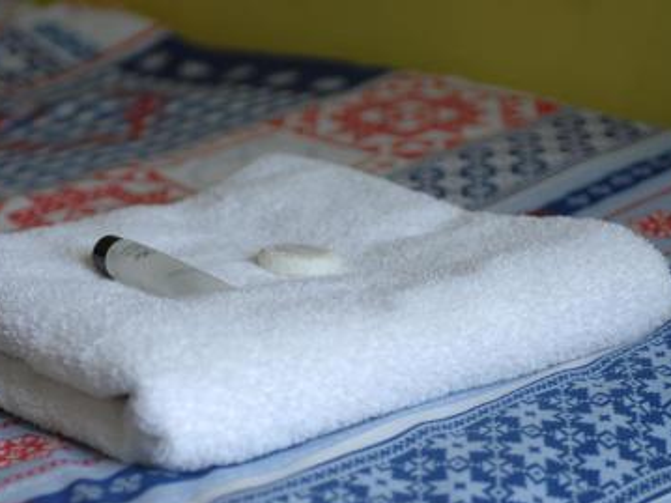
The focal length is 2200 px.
the white tube with black cap at (152, 270) depth estimate: 1007 millimeters.
camera proximity the spot at (292, 187) vs the spot at (243, 350): The spot at (243, 350).
the folded white towel at (268, 324) distance from lens: 942 millimeters.
lens-to-small white soap bar at (299, 260) distance: 1030 millimeters.
the spot at (412, 444) depth: 947 millimeters.
distance from the small white soap bar at (299, 260) to the white tube with black cap at (152, 270): 72 millimeters.
